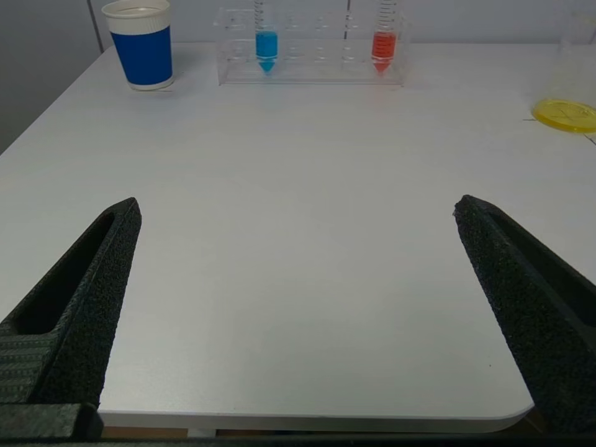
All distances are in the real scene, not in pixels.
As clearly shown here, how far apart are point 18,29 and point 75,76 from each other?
11.1 cm

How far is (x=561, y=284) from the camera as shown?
0.293 ft

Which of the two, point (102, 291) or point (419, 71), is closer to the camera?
point (102, 291)

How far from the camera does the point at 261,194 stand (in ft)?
1.12

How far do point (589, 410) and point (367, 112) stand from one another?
0.43m

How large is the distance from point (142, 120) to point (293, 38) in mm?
288

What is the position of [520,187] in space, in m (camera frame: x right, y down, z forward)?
(0.193, -0.031, 0.361)

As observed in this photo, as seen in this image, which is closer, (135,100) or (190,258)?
(190,258)

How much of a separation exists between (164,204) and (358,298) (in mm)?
177

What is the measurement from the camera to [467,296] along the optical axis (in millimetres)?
269

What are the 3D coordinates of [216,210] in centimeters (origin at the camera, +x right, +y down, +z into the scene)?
(-6.7, -1.0, 32.5)

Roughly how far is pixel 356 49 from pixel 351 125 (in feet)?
0.60

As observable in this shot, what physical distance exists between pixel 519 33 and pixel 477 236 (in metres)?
0.71

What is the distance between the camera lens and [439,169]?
1.245 feet

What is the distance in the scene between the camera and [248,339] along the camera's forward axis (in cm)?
23.8

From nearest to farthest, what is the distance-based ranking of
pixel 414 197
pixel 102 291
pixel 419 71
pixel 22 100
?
pixel 102 291 → pixel 414 197 → pixel 419 71 → pixel 22 100

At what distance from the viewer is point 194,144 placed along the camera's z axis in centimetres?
40.2

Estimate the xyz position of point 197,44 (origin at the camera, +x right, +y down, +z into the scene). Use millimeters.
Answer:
(-166, -294, 643)

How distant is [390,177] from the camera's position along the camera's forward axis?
367 mm

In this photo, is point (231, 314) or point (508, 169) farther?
point (508, 169)

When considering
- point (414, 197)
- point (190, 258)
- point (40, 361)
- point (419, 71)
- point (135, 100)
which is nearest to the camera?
point (40, 361)

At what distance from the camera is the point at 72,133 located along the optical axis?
1.360ft

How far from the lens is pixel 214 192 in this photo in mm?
344
